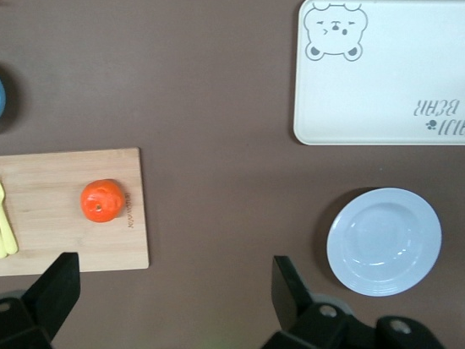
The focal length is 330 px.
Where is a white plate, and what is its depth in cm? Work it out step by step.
Location: (383, 247)
Endpoints: (343, 283), (425, 201)
Apparent size = sqrt((425 - 343)**2 + (283 - 201)**2) = 116 px
Physical size ~ 22.3 cm
Depth = focal length * physical size / apparent size = 330 * 22.3 / 116 = 63.4 cm
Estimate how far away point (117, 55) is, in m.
0.589
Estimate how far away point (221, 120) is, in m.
0.612
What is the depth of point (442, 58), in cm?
59.5
